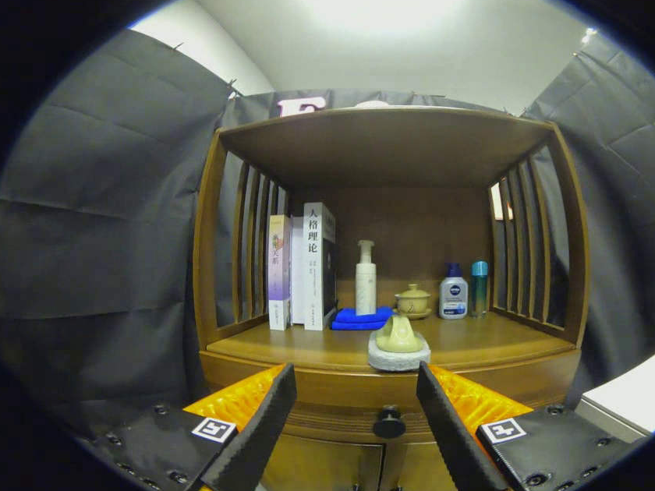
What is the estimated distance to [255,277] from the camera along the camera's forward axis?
0.505m

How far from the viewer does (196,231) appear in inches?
12.95

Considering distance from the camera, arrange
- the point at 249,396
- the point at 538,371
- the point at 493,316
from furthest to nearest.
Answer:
the point at 493,316, the point at 538,371, the point at 249,396

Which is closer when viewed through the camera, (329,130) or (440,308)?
(329,130)

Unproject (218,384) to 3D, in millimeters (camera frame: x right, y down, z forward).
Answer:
(-162, 215, 283)

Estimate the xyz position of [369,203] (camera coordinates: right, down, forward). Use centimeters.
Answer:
(10.6, -12.6, 65.5)

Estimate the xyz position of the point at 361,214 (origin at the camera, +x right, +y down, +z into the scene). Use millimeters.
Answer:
(86, -92, 654)

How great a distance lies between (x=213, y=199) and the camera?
35.6 centimetres

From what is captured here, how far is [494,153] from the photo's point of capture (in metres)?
0.377

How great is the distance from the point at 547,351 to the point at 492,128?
38.6 cm

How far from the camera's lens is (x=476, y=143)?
1.173 ft

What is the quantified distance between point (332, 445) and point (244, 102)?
2.090 metres

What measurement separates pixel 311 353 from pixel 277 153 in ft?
1.297

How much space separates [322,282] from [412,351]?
24.4 cm

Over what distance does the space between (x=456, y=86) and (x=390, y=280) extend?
8.229ft

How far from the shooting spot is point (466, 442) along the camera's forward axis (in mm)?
50

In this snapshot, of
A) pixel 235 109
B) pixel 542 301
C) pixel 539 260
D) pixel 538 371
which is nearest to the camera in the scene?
pixel 538 371

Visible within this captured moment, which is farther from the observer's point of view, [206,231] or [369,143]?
[369,143]

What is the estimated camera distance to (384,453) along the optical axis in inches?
8.66

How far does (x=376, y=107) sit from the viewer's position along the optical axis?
1.019 feet

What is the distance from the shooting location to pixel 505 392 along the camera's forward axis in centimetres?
20.2

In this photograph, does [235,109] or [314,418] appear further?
[235,109]

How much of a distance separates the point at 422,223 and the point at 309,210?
0.994 ft
